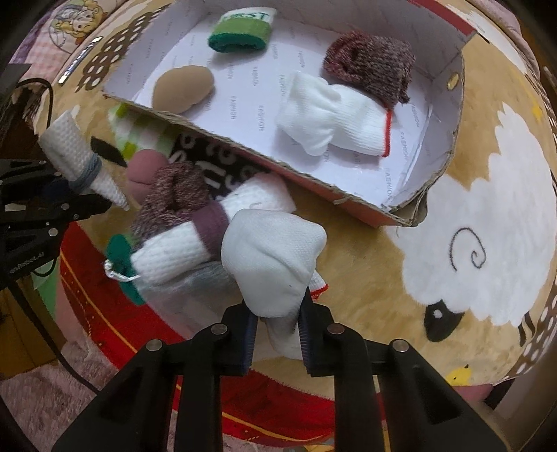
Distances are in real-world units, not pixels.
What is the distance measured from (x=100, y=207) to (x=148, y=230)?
6.7cm

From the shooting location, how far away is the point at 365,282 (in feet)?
0.468

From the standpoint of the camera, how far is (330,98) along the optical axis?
103 mm

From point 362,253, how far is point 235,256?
0.092 meters

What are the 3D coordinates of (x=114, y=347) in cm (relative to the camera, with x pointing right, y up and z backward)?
(-21.7, -15.1, -19.0)

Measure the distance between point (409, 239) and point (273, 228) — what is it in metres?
0.108

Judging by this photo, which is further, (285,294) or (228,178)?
(228,178)

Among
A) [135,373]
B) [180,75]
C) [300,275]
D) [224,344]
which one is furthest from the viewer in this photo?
[180,75]

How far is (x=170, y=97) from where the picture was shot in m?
0.124

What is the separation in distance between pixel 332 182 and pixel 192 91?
0.421 feet

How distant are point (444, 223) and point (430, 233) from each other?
0.018 meters

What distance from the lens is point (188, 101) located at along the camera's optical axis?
0.441 feet

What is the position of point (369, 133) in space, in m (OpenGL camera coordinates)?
(0.057, 0.064, -0.117)

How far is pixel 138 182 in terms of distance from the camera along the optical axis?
134 millimetres

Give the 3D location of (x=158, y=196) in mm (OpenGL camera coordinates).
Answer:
(-71, 22, -111)

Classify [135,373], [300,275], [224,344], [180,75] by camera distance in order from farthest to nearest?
[180,75], [300,275], [224,344], [135,373]

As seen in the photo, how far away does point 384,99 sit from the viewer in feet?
0.378

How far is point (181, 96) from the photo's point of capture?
0.417 feet

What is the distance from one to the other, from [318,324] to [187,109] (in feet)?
0.587

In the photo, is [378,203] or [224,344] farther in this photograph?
[378,203]

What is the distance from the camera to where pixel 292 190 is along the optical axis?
0.148 metres

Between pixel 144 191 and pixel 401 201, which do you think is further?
pixel 144 191

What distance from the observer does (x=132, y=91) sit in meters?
0.154
